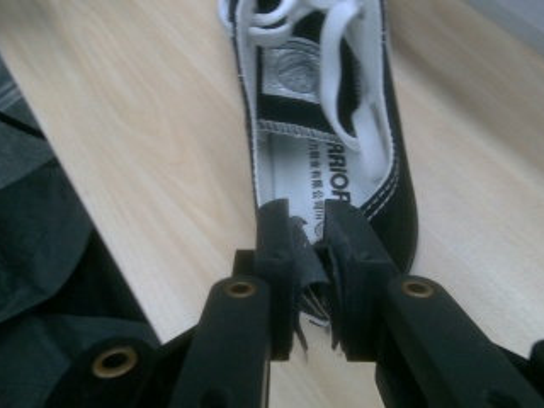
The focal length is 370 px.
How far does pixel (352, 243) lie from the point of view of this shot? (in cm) I'd say 8.4 centimetres.
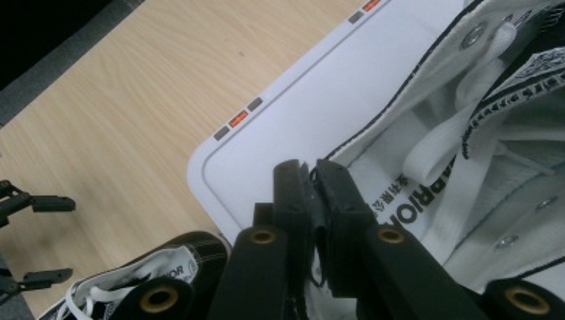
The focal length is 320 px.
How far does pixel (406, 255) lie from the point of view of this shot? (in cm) I'd say 6.6 centimetres.
